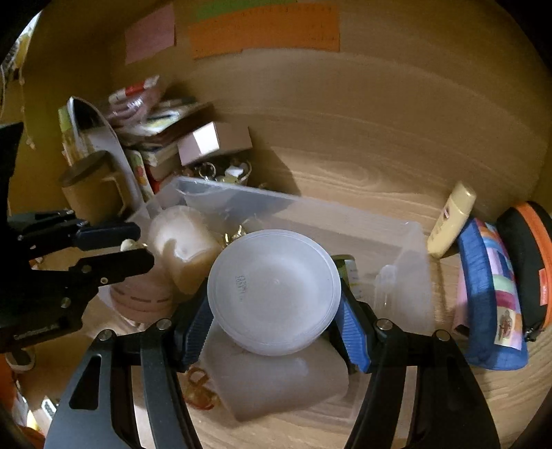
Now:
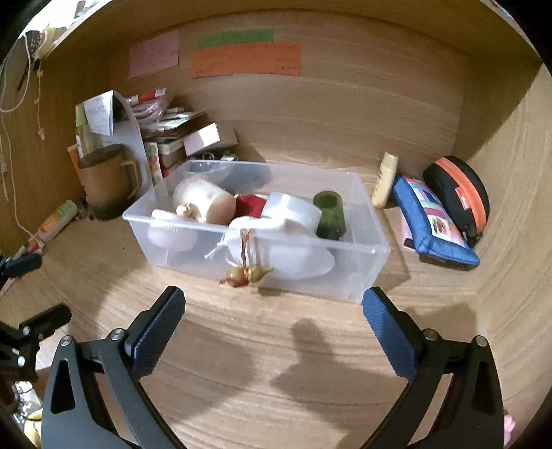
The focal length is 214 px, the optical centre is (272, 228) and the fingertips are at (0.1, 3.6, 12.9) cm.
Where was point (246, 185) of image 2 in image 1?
[255, 216]
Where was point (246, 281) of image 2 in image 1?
[210, 405]
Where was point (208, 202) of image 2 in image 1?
[181, 261]
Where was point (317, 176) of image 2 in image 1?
[355, 218]
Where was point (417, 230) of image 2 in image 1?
[477, 333]
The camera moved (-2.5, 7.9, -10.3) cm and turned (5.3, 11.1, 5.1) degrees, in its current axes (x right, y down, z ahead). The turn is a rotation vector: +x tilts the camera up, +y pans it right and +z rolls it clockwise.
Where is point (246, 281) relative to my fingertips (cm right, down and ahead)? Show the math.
In image 1: (210, 405)
Lens distortion: too large to triangulate
Depth ≈ 18.2 cm
Right of the camera = (x - centre x) * depth / focal length = (246 - 272) * 18.2 / 214 = -2.2 cm
Down from the camera = (y - centre y) * depth / focal length = (281 - 228) * 18.2 / 214 = 4.5 cm
Offset = (right, down, depth) - fingertips = (-2.2, 4.5, 18.2) - (0.1, 3.6, 12.9) = (-2.3, 0.9, 5.3) cm
Would the fingertips close on that exact spot? no
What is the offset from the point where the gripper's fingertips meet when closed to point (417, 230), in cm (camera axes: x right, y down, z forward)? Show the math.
In image 1: (477, 333)
Lens distortion: too large to triangulate
Depth ≈ 22.6 cm
Right of the camera ≈ 18.4 cm
Down from the camera ≈ 0.2 cm
Offset = (right, down, depth) - fingertips = (18.4, 0.2, 22.6) - (0.1, 3.6, 12.9) = (18.3, -3.4, 9.7) cm
Would the fingertips close on that exact spot? no
